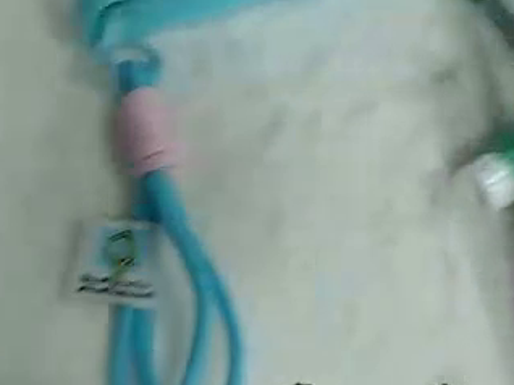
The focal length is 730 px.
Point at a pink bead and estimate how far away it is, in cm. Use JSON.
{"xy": [144, 139], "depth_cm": 24.3}
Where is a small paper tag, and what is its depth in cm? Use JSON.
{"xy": [117, 266], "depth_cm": 23.9}
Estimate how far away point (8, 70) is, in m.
0.247
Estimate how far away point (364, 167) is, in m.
0.258
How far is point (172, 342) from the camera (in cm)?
23.8
